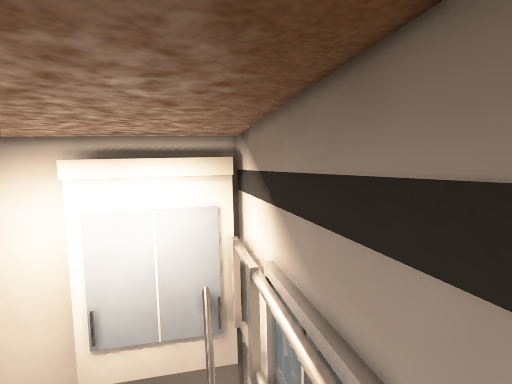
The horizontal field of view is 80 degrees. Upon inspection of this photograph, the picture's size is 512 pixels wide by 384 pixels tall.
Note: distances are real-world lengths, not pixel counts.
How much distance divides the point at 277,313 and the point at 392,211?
42.8 cm

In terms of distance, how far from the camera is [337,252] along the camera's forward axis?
522 mm

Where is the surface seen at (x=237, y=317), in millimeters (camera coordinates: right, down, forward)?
(-82, 558, 1358)

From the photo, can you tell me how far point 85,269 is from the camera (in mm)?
1280

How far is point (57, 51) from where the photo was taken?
0.392 metres

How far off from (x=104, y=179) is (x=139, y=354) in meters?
0.793

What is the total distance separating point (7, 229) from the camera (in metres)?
1.359

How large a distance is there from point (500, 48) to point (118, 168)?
1262 millimetres

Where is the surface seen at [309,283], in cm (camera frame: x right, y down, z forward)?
(11.5, 19.6, 65.5)

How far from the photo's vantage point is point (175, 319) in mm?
1378

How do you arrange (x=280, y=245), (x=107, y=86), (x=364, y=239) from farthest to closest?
(x=280, y=245), (x=107, y=86), (x=364, y=239)

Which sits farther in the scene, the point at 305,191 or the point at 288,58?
the point at 305,191

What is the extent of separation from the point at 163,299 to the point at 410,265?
4.055ft

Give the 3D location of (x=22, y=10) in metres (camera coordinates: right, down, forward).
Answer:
(-0.221, -0.172, 0.290)

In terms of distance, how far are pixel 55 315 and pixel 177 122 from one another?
1.125 metres

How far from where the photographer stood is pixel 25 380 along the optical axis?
4.669 feet

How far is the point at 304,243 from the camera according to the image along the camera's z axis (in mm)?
674

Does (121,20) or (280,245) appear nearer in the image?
(121,20)

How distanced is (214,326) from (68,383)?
766mm

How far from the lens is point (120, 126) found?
1.099m

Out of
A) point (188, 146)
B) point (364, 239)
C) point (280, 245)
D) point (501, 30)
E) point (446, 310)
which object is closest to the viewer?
point (501, 30)

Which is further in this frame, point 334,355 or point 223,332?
point 223,332

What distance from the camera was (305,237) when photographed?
66.7 centimetres
